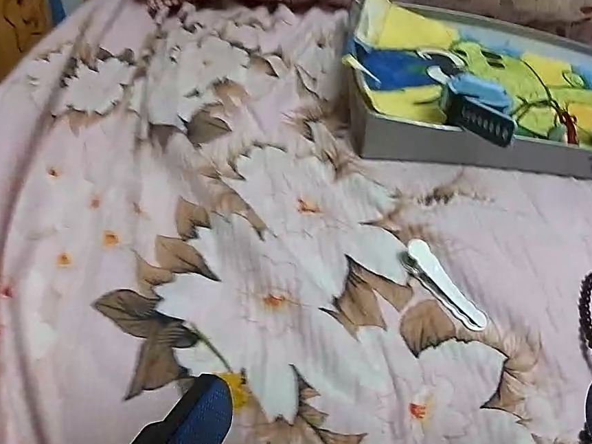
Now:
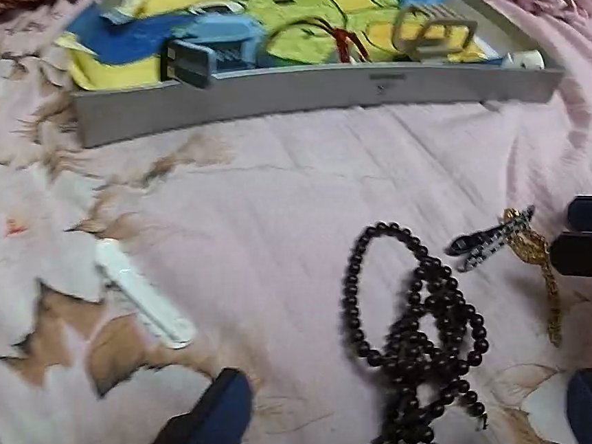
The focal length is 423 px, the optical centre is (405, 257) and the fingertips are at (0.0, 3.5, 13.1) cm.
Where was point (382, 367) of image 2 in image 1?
out of view
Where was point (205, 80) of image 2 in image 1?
[507, 141]
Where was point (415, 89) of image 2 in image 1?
out of view
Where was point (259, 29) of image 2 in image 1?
[509, 98]
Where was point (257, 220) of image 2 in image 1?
[525, 253]
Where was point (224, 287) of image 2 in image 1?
[509, 295]
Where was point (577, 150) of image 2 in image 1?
out of view
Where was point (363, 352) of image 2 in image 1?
out of view
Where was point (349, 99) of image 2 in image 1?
[568, 170]
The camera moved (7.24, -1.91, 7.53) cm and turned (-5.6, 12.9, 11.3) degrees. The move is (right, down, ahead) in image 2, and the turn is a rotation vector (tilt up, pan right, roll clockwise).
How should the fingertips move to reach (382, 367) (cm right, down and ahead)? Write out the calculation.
In image 1: out of view, so can't triangulate
Depth ≈ 14.3 cm
Right of the camera = (x - centre x) * depth / focal length = (382 - 405) * 14.3 / 423 = -0.8 cm
Down from the camera = (y - centre y) * depth / focal length = (367 - 257) * 14.3 / 423 = 3.7 cm
From the fingertips = (right, down, depth) - fingertips = (-0.8, 3.7, 14.3) - (0.0, 3.5, 13.1) = (-0.8, 0.2, 1.2) cm
Between the fingers? maybe
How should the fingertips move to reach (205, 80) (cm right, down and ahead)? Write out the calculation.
In image 1: (507, 141)
Lens distortion: too large to triangulate
Depth ≈ 15.0 cm
Right of the camera ≈ -8.3 cm
Down from the camera ≈ -7.4 cm
From the fingertips = (right, down, depth) - fingertips = (-8.3, -7.4, 15.0) - (0.0, 3.5, 13.1) = (-8.3, -10.9, 1.9) cm
Between the fingers? no
